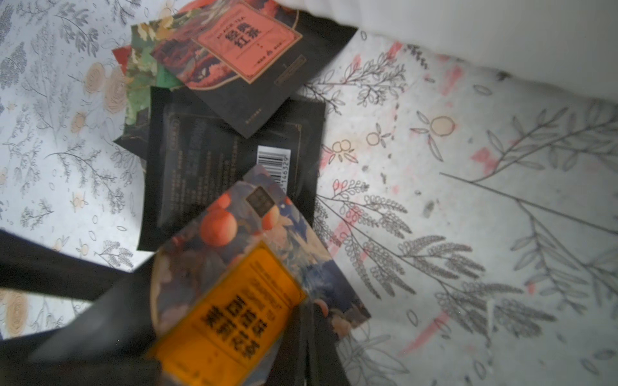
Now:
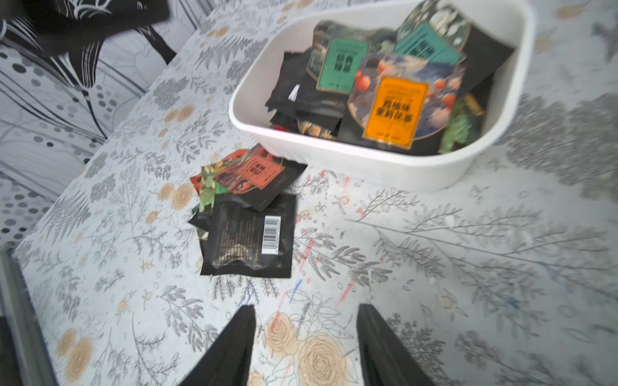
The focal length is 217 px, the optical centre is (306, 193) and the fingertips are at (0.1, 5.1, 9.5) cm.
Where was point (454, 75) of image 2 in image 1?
out of view
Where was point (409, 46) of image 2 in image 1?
out of view
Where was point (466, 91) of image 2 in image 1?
out of view
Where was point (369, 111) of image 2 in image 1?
out of view
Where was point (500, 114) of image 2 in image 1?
out of view
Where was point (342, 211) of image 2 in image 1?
[435, 153]
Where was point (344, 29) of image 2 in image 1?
out of view
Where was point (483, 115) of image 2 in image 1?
out of view
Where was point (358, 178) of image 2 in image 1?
[492, 69]
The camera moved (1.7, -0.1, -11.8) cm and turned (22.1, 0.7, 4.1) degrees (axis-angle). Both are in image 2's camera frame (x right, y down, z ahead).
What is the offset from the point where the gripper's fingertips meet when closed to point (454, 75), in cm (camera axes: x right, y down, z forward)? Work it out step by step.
Same point in image 1: out of view, so can't triangulate
Depth by eye ≈ 16.7 cm
Right of the camera ≈ 11.4 cm
Down from the camera ≈ -8.5 cm
Offset = (right, down, depth) - fingertips = (11.4, -8.5, 16.7) - (0.1, 5.1, 9.5) = (11.3, -13.6, 7.2) cm
Between the fingers? no
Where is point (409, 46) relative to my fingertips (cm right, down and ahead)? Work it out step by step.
Same point in image 1: out of view, so can't triangulate
Depth by eye ≈ 18.8 cm
Right of the camera ≈ 9.0 cm
Down from the camera ≈ -11.9 cm
Offset = (right, down, depth) - fingertips = (9.0, -11.9, 18.8) - (0.1, 5.1, 9.5) = (8.9, -17.0, 9.3) cm
Between the fingers? no
